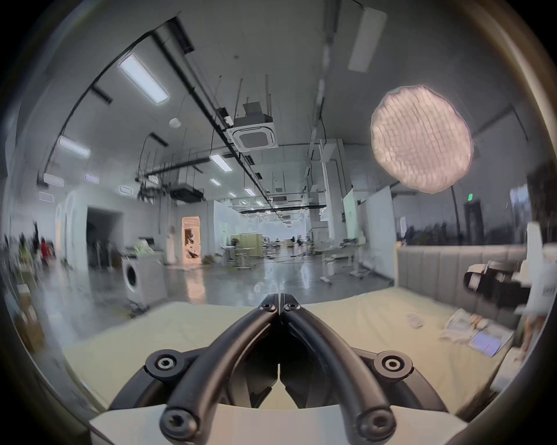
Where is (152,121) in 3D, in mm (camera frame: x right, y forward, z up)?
(-4512, 4001, 3641)

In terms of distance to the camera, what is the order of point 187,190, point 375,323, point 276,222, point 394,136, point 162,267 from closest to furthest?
1. point 375,323
2. point 394,136
3. point 162,267
4. point 187,190
5. point 276,222

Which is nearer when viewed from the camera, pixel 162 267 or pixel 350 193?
pixel 162 267

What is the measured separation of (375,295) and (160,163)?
911.7 centimetres

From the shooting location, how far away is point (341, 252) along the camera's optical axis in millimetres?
3294

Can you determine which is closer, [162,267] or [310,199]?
[162,267]

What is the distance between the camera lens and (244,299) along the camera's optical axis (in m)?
2.653

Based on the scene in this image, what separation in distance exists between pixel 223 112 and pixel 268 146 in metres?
2.500

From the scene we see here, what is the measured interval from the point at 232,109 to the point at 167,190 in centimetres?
451.9

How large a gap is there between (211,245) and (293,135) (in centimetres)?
585.2

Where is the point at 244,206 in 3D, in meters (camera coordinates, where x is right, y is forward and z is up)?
(-1.740, 8.215, 0.868)

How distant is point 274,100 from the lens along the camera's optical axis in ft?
14.074

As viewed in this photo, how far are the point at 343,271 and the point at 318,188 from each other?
474.9 centimetres

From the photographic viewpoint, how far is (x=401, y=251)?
1080 millimetres

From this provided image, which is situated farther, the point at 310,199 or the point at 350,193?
the point at 310,199

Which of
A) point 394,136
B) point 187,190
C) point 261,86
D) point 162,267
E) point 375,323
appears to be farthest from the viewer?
point 187,190

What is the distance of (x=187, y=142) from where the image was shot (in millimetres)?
5646

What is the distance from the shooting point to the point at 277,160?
7.934 meters

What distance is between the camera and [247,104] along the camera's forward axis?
4334mm

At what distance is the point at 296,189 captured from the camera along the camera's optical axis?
8.528m

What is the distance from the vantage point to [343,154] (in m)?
6.434

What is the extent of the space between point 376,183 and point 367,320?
805.7cm

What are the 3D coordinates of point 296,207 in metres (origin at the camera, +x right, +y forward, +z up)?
(0.881, 8.111, 0.805)
